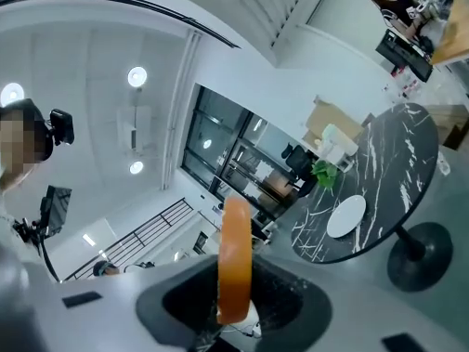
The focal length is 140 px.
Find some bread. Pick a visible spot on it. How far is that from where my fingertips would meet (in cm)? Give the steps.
Where the fingertips would meet: at (224, 252), depth ≈ 10.7 cm
Bread: at (235, 251), depth ≈ 9.0 cm
Ahead = object depth − fingertip depth = 9.0 − 10.7 = -1.7 cm
Right of the fingertips ≈ 0.8 cm
Down from the fingertips ≈ -0.9 cm
Distance = √(ahead² + right² + down²) = √((-1.7)² + 0.8² + (-0.9)²) = 2.1 cm
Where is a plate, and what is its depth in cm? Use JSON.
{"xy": [346, 216], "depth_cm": 35.5}
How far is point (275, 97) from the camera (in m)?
2.909
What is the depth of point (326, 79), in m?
2.176
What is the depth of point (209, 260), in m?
0.086
